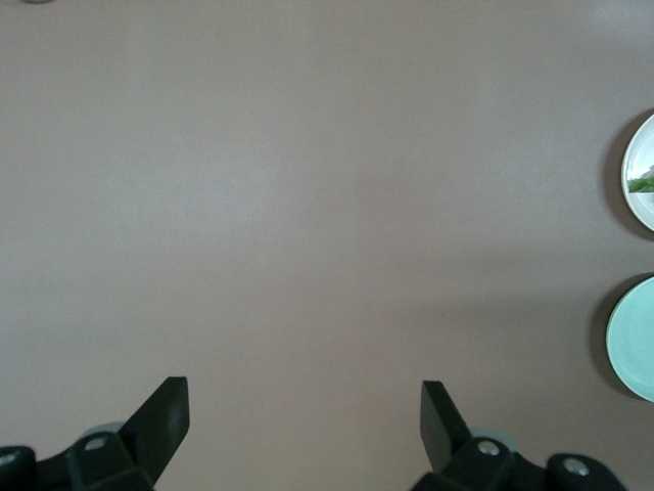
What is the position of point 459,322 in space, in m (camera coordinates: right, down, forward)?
(0.197, 0.111, 0.603)

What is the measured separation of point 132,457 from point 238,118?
0.56m

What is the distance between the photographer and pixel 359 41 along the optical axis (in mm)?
579

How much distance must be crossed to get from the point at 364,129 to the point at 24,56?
0.53m

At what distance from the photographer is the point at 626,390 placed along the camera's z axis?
59.9cm

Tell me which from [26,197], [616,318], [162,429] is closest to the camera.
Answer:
[162,429]

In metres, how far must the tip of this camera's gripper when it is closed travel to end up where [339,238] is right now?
0.45

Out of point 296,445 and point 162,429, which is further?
point 296,445

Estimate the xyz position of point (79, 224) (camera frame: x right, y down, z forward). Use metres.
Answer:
(-0.395, -0.040, 0.619)

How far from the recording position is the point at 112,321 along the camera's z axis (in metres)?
0.63

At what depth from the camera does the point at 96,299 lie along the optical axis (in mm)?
627

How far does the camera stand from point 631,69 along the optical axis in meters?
0.56

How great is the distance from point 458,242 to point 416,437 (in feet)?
1.02

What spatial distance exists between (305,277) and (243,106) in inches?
10.77

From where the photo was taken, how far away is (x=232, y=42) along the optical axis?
58.8cm

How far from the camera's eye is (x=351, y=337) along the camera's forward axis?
612mm

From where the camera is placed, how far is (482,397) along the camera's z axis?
24.01 inches

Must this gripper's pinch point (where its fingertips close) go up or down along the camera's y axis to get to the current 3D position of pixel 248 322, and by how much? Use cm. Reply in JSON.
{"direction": "down", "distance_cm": 5.1}

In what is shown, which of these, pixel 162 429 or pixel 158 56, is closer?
pixel 162 429

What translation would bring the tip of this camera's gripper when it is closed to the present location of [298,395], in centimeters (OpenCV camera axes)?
(-3.9, 16.7, 45.9)

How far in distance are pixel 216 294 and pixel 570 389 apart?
0.57m

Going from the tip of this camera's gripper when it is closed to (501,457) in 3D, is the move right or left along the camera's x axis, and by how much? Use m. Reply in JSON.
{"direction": "right", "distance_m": 0.054}

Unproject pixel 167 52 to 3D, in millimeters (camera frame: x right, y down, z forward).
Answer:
(-246, -298, 593)

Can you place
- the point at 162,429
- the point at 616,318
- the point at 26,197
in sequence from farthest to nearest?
the point at 26,197 → the point at 616,318 → the point at 162,429

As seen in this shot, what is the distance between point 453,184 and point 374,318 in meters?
0.23

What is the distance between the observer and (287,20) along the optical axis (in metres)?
0.58

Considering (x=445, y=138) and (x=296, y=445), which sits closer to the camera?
(x=445, y=138)
